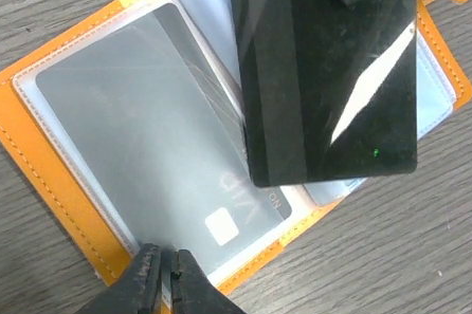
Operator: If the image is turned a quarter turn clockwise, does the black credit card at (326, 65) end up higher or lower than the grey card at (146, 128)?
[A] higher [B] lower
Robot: B
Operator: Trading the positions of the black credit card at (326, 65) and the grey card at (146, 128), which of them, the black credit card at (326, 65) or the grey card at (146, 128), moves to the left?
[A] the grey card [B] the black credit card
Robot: B
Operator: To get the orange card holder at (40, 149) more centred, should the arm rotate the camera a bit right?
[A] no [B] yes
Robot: A
